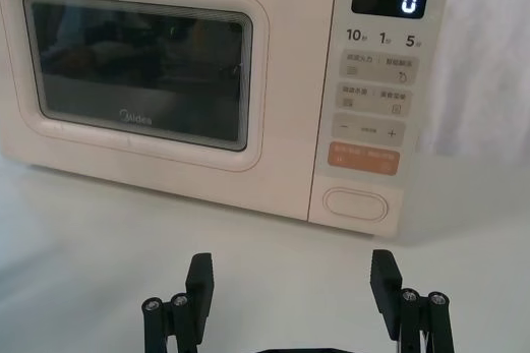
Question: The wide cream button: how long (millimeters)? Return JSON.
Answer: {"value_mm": 58}

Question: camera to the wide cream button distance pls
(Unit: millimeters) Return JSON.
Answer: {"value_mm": 357}

